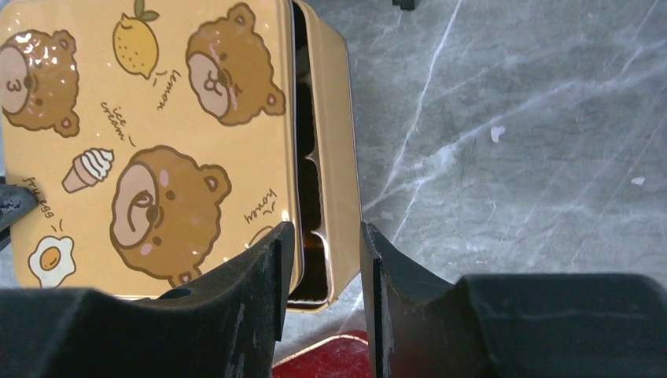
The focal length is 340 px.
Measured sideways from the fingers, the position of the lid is 10.6cm to the left.
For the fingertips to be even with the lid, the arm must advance 8.8cm.
